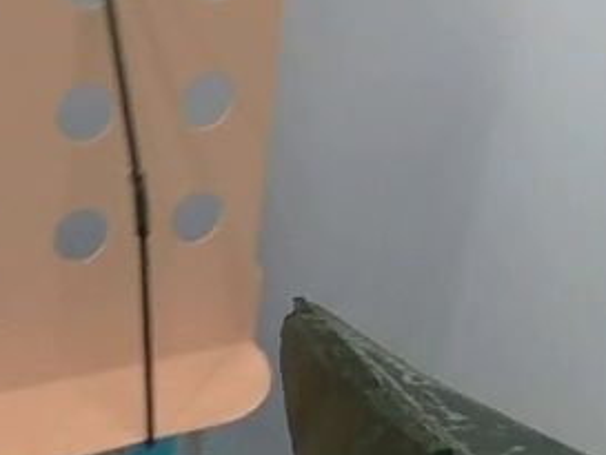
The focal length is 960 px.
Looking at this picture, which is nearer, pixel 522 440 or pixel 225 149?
pixel 522 440

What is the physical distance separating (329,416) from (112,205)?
20.5 centimetres

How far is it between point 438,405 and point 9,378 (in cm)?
24.3

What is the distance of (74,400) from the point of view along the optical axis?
326 mm

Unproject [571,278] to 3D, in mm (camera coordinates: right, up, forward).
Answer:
(187, -36, 751)

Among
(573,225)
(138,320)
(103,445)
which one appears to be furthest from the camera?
(573,225)

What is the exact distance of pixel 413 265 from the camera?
811 mm

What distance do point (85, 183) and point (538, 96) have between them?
487 millimetres

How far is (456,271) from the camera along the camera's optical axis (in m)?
0.795

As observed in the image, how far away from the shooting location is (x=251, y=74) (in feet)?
1.064

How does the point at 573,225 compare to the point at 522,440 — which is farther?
the point at 573,225

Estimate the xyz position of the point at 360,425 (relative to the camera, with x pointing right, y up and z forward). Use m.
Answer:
(0.006, -0.022, 0.111)

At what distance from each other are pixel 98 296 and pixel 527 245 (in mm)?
492

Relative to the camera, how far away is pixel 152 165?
1.040 ft

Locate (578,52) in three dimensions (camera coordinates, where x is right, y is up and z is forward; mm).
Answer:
(181, 120, 704)

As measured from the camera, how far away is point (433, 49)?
753 mm

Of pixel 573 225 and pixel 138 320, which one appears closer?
pixel 138 320

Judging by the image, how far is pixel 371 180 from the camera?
2.654 feet

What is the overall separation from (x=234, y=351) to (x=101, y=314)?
0.059 m

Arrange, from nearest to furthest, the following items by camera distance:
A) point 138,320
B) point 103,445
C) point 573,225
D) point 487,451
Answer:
point 487,451, point 103,445, point 138,320, point 573,225

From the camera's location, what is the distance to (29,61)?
0.906 ft

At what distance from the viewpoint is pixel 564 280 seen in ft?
2.475

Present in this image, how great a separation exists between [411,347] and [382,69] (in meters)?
0.230
